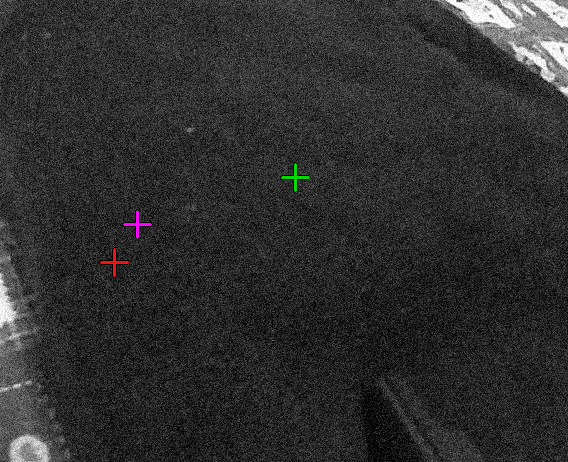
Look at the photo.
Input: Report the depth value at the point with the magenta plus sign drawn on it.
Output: 10.8 cm
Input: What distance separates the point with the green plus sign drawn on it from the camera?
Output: 12.4 cm
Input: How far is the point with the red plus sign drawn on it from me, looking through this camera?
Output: 10.5 cm
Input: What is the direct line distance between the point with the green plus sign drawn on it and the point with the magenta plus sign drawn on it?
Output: 4.1 cm
